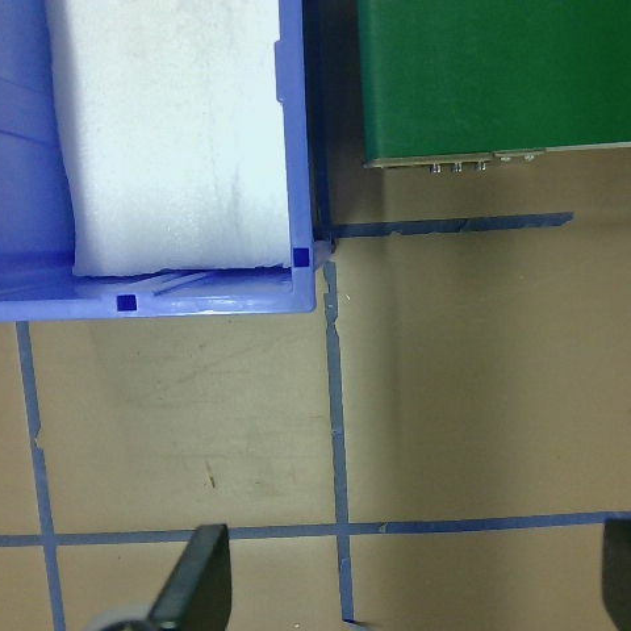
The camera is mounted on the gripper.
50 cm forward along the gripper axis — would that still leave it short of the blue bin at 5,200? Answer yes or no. no
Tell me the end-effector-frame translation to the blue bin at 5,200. It's 230 mm to the left, 104 mm up and 218 mm forward in the gripper's frame.
